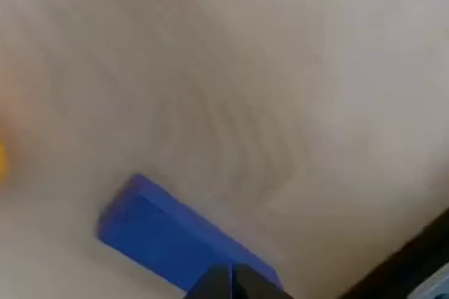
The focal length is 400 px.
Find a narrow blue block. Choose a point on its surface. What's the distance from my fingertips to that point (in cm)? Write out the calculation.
Where the fingertips would meet: pixel (228, 278), depth ≈ 10.9 cm
Narrow blue block: pixel (151, 227), depth ≈ 13.8 cm
Ahead = object depth - fingertip depth = 13.8 - 10.9 = 2.9 cm
Right of the fingertips ≈ -2.4 cm
Down from the fingertips ≈ -1.3 cm
Distance = √(ahead² + right² + down²) = √(2.9² + (-2.4)² + (-1.3)²) = 4.0 cm
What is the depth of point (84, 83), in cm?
12.3
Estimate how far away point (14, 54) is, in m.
0.12
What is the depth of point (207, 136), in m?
0.14
